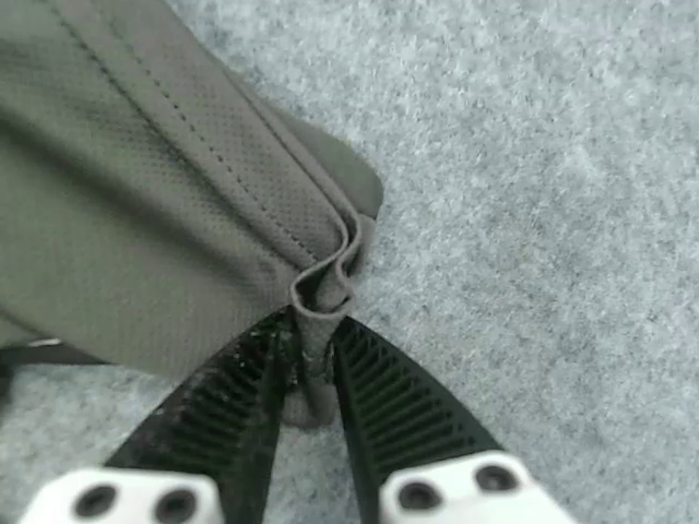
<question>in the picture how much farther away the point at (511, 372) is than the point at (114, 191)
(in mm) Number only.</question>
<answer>39</answer>
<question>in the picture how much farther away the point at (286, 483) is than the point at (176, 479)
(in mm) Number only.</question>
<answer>57</answer>
